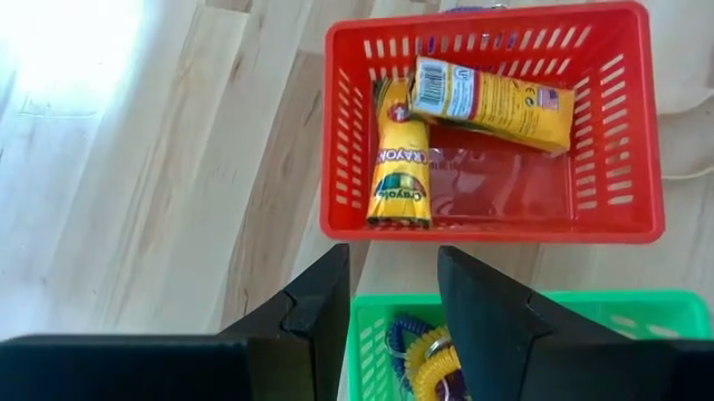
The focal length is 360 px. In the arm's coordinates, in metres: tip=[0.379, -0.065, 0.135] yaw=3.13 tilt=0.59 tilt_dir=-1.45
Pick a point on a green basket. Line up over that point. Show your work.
Green basket: pixel (643, 313)
Where the gripper would land: (393, 278)
Gap right in the image ≈ 0.118 m
Gap up in the image ≈ -0.019 m
Image right, in the arm's axes = (cos(yaw), sin(yaw)) = (cos(3.13), sin(3.13)) = (-1.000, 0.012)
Image up, in the arm's axes = (-sin(yaw), cos(yaw)) = (-0.012, -1.000)
Move = gap right * image right + gap up * image up = 0.118 * (-1.000, 0.012) + (-0.019) * (-0.012, -1.000) = (-0.118, 0.020) m
New position = tip + move = (0.379, -0.065) + (-0.118, 0.020) = (0.261, -0.045) m
Distance to move = sqrt((-0.118)^2 + 0.020^2) = 0.120 m
Already lined up (within 0.02 m)? 0.120 >= 0.02, so no
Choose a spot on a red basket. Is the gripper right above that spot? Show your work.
Red basket: pixel (514, 194)
Where the gripper would land: (393, 278)
Gap right in the image ≈ 0.073 m
Gap up in the image ≈ 0.048 m
Image right, in the arm's axes = (cos(yaw), sin(yaw)) = (cos(3.13), sin(3.13)) = (-1.000, 0.012)
Image up, in the arm's axes = (-sin(yaw), cos(yaw)) = (-0.012, -1.000)
Move = gap right * image right + gap up * image up = 0.073 * (-1.000, 0.012) + 0.048 * (-0.012, -1.000) = (-0.074, -0.047) m
New position = tip + move = (0.379, -0.065) + (-0.074, -0.047) = (0.305, -0.112) m
Distance to move = sqrt((-0.074)^2 + (-0.047)^2) = 0.088 m
Lined up (within 0.02 m)? 0.088 >= 0.02, so no
